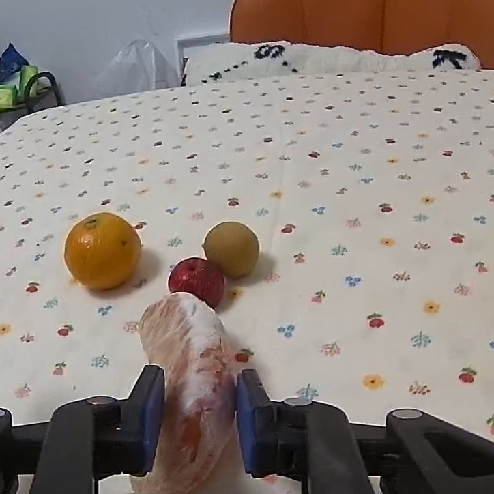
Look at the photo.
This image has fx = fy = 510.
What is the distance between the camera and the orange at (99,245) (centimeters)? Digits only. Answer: 23.8
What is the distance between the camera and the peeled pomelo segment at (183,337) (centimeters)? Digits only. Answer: 14.6
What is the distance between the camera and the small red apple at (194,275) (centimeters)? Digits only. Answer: 22.0
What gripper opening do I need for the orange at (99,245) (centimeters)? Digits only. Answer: 3.7
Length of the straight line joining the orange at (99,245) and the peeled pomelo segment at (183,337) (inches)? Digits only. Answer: 4.2
